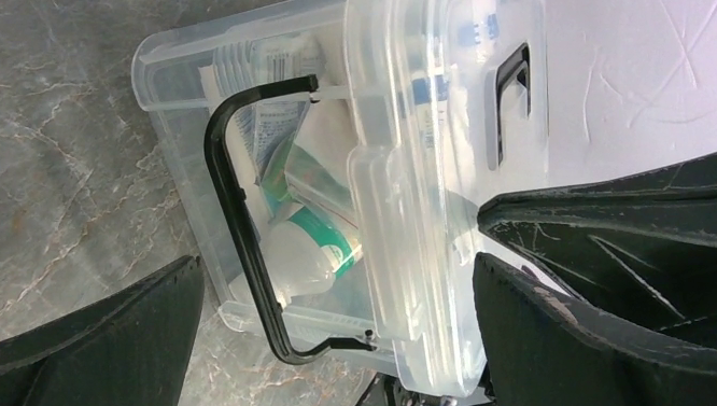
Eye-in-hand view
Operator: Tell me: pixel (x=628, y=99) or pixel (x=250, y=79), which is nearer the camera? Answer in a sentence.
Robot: Pixel (x=250, y=79) is in front.
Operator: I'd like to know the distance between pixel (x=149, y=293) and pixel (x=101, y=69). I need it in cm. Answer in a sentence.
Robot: It's about 12.1 centimeters.
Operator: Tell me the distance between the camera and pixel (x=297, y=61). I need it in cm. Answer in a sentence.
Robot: Pixel (x=297, y=61) sits about 15.2 centimeters away.
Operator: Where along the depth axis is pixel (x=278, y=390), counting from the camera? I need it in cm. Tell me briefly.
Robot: 29.0 centimeters from the camera.
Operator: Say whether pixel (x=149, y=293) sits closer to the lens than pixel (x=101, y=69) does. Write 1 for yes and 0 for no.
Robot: 1
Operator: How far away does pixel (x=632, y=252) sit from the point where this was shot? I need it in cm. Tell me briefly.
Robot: Maybe 17.0 centimeters.
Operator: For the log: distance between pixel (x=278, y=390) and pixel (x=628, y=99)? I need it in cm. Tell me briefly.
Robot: About 55.3 centimeters.
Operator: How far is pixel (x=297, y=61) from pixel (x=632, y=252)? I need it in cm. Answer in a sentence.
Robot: I get 13.6 centimeters.
